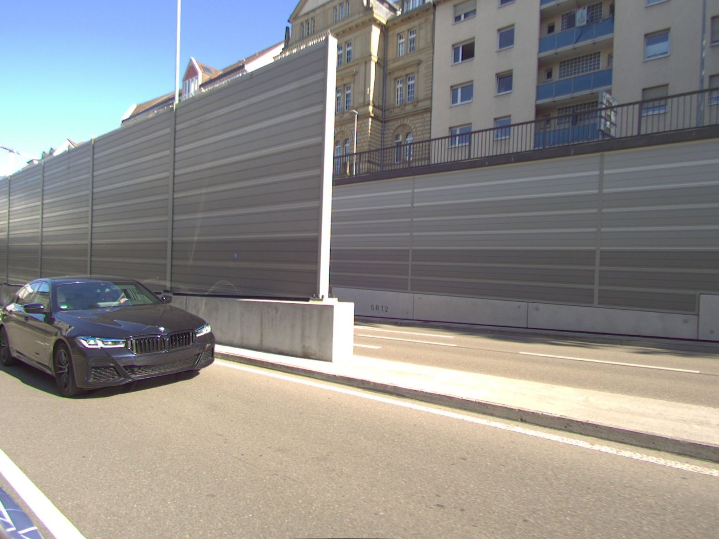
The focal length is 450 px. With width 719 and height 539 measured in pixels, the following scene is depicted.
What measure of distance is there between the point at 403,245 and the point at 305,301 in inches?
368

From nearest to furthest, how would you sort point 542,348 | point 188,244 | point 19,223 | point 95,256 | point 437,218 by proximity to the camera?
point 188,244, point 542,348, point 95,256, point 437,218, point 19,223

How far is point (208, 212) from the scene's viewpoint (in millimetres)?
9136

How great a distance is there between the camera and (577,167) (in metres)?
12.6

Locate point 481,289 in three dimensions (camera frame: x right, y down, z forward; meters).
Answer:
(3.84, 0.63, 14.32)

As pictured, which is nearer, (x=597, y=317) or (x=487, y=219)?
(x=597, y=317)

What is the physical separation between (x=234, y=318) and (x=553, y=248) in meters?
9.30

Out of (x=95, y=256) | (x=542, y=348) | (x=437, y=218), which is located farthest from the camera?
(x=437, y=218)

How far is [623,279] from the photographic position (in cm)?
1185

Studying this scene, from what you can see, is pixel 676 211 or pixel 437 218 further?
pixel 437 218

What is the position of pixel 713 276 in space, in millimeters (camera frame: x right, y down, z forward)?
(8243, 161, 10702)

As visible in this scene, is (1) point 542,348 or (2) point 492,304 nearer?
(1) point 542,348

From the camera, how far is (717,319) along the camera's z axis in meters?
10.6

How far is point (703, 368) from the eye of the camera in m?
7.90

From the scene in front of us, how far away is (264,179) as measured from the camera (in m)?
7.91

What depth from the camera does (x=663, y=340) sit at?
436 inches

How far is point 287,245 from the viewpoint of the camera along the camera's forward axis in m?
7.55

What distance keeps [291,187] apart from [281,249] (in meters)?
1.04

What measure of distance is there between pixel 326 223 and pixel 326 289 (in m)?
1.01

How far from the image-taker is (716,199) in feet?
35.0

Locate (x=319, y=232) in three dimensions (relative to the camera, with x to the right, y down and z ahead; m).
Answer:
(-0.64, -0.57, 7.05)

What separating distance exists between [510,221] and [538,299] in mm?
2426

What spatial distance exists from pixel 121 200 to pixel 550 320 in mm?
12312
